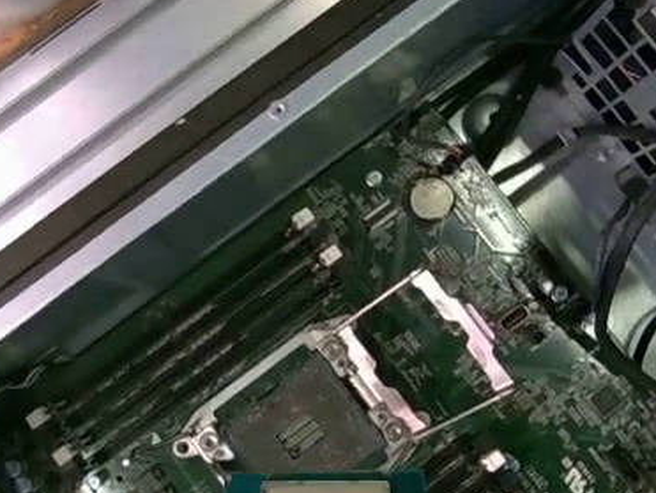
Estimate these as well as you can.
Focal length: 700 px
### Quick one: depth of the point seen at (487, 352)? Measure in cm. Just the number.
27.9

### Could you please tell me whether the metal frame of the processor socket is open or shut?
Open

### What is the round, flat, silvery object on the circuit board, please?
A coin cell battery

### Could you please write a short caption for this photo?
Inside an opened computer case

### Roughly how far is the point seen at (487, 352) from the spot at (119, 241) in the actual scene? Measure in cm. Just the number.
16.0

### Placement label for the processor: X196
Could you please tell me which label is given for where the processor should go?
The processor should go to the place labelled X196.

### Tell me the distance from the camera to the spot at (547, 428). Measure in cm. Just the number.
32.4

